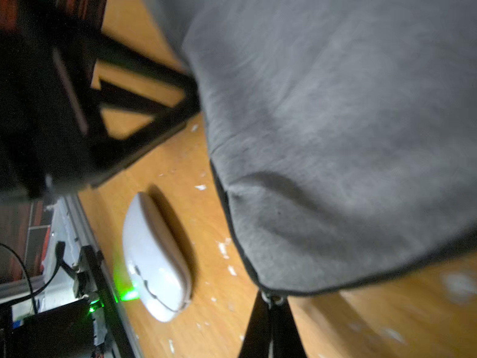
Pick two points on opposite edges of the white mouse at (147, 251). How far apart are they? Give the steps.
True size ≈ 9.6 cm
Opposite edges: (127, 211), (179, 312)
Size in pixels = √((179 - 127)² + (312 - 211)²) = 114 px
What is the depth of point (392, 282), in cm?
8.5
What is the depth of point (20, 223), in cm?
42.1
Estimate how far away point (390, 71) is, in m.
0.065
